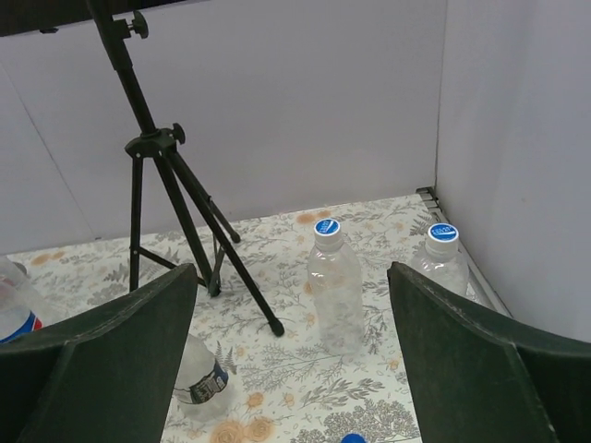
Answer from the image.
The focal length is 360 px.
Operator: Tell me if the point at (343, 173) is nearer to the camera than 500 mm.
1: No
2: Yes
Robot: 1
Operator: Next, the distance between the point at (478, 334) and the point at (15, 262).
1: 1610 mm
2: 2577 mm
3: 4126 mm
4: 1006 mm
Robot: 4
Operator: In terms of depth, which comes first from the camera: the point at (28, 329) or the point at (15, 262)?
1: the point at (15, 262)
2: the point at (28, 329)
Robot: 2
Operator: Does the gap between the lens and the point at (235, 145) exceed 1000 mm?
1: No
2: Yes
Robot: 1
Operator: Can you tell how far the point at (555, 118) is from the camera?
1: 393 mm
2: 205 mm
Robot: 1
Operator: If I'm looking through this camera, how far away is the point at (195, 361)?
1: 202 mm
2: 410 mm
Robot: 2
